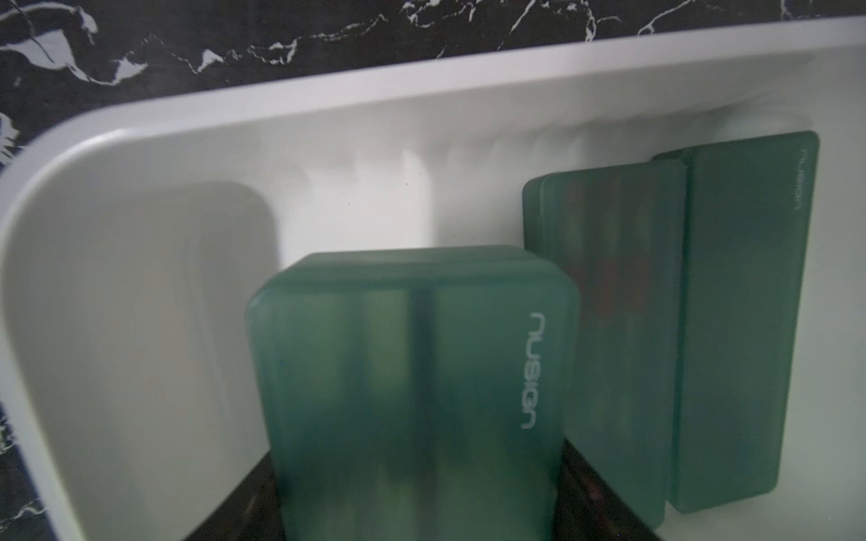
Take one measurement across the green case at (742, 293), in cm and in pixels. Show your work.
Physical span ≈ 19.1 cm
Endpoints: (737, 141), (749, 496)
Apparent span = √((749 − 737)² + (496 − 141)²) = 355 px
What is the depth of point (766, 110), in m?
0.162
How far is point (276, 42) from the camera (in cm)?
13.1
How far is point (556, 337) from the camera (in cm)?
6.4
